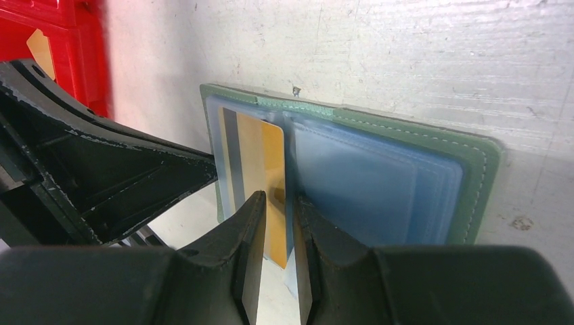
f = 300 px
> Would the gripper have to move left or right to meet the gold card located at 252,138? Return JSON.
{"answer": "left"}
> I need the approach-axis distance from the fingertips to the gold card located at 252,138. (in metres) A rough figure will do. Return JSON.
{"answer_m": 0.03}
